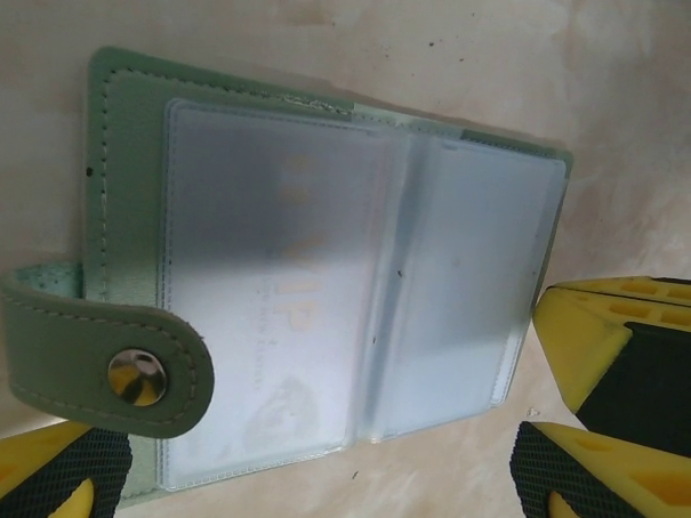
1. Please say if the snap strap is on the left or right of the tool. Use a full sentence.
To reach the snap strap, the hand has to go left.
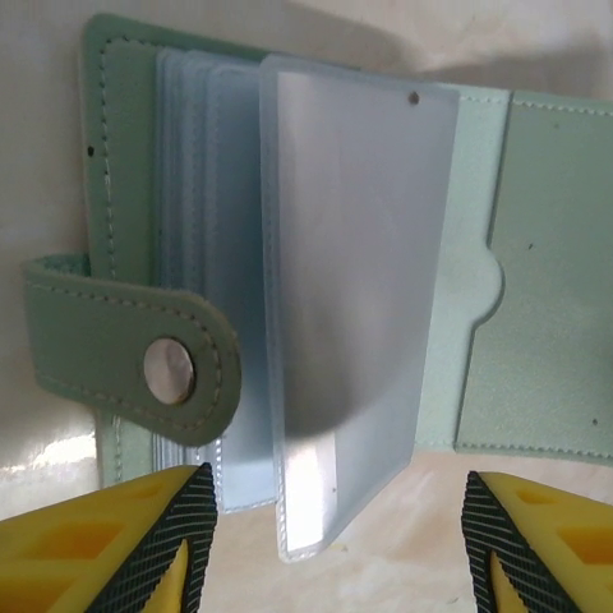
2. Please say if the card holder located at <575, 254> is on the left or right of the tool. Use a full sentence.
To reach the card holder, the hand has to go right.
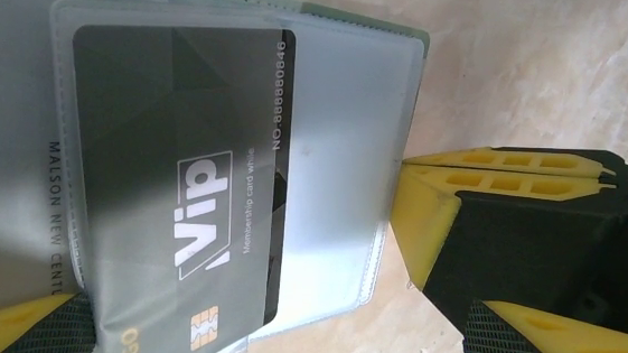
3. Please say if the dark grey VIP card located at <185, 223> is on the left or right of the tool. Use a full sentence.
To reach the dark grey VIP card located at <185, 223>, the hand has to go left.
